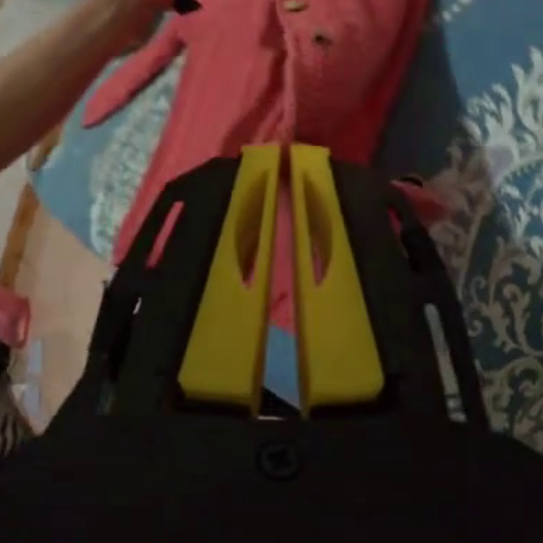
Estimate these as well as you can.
How far from the camera would you say the point at 27,205 is?
(A) 9.63 meters
(B) 5.22 meters
(C) 2.83 meters
Answer: (C)
Measure the straight-line distance from the point at 27,205 to the point at 4,195.
(A) 0.06 meters
(B) 0.38 meters
(C) 0.11 meters
(D) 0.21 meters
Answer: (D)
Range to the point at 352,493?
(A) 0.05 meters
(B) 0.03 meters
(C) 0.09 meters
Answer: (A)
Which would the camera see as farther away: the point at 4,195 or the point at 66,334?
(A) the point at 66,334
(B) the point at 4,195
Answer: (B)
I'd like the distance from the camera to the point at 493,97.
(A) 0.31 meters
(B) 0.16 meters
Answer: (A)
